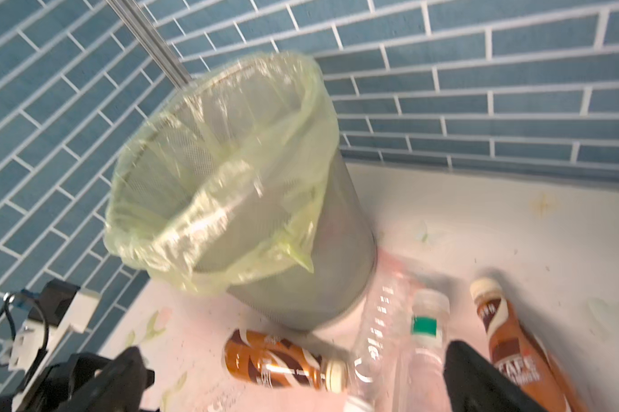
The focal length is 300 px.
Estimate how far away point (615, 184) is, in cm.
39.6
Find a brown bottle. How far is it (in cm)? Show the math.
Location: (266, 360)
Edges: (224, 349), (345, 381)
Apparent size = sqrt((345 - 224)^2 + (381 - 349)^2) = 125 px
True size ≈ 16.4 cm
Distance from the camera = focal length * true size / apparent size = 300 * 16.4 / 125 = 39.4 cm
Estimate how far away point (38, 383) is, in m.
0.249
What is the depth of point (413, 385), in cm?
35.2
